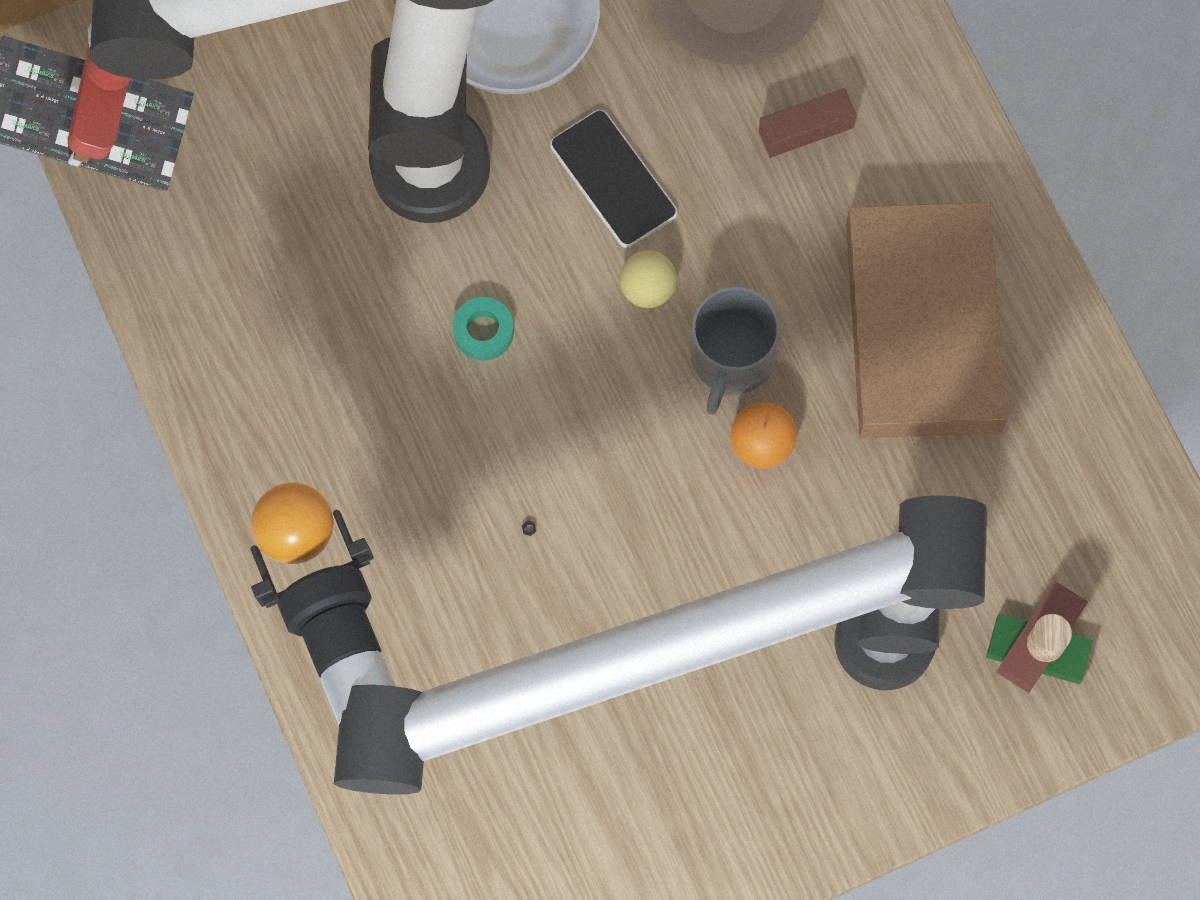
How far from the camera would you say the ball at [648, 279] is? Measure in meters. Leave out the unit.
2.74
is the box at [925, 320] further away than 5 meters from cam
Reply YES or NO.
NO
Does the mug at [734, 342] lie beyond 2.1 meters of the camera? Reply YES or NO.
YES
